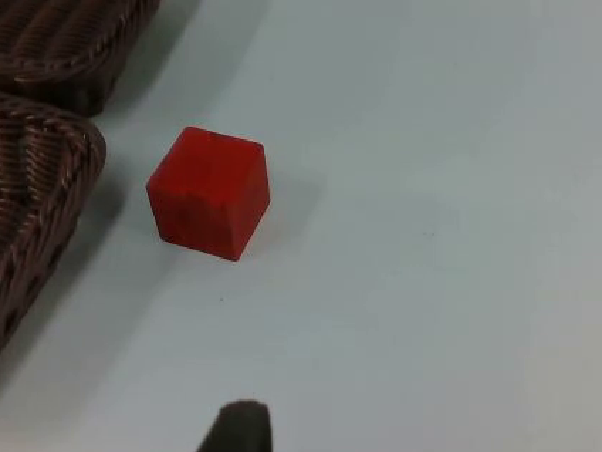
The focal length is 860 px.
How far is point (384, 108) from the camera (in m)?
0.561
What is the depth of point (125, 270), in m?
0.486
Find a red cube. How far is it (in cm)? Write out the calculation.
Pixel: (210, 198)
Endpoints: (193, 247), (224, 135)
Apparent size = √((224 − 193)² + (247 − 135)²) = 116 px
Real size ≈ 6.6 cm
Depth = focal length × real size ÷ apparent size = 860 × 6.6 ÷ 116 = 48.9 cm
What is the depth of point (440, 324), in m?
0.454
